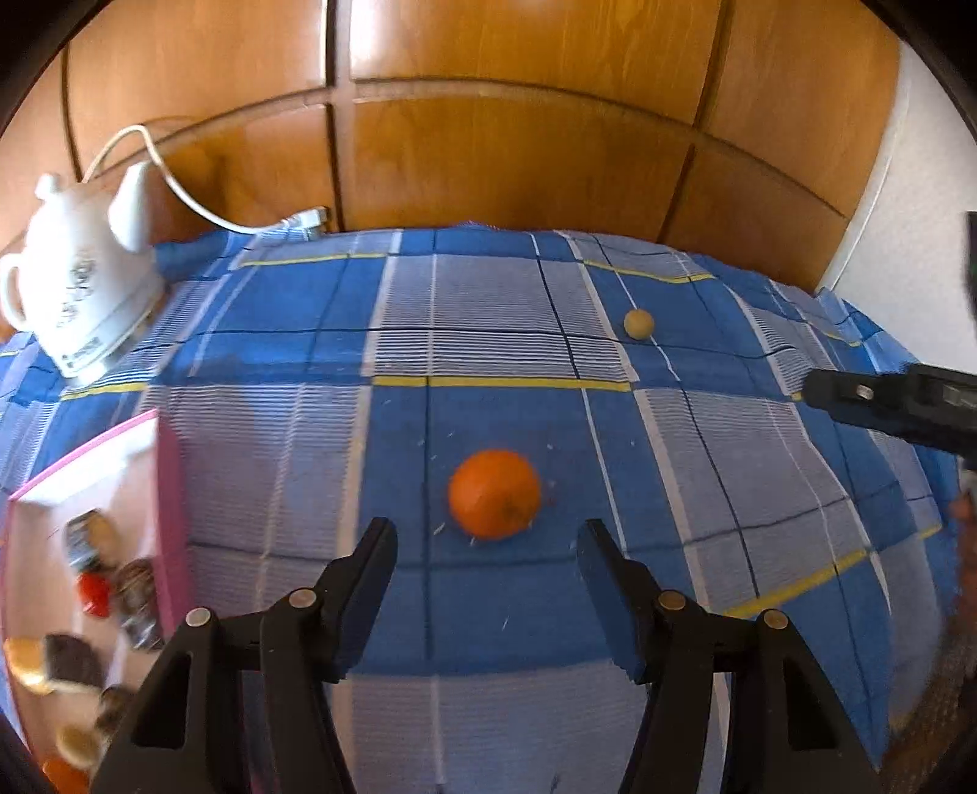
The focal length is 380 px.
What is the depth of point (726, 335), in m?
0.298
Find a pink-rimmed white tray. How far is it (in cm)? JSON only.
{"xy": [168, 507], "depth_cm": 13.2}
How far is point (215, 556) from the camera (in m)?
0.140
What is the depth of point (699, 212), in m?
0.366
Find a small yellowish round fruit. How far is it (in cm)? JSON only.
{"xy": [639, 322], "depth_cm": 26.1}
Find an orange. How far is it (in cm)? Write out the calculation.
Location: (495, 493)
Edges: (448, 499), (541, 490)
Size in pixels = sqrt((541 - 448)^2 + (499 - 490)^2) = 93 px
True size ≈ 4.0 cm
Depth = focal length * true size / size in pixels = 380 * 4.0 / 93 = 16.3 cm
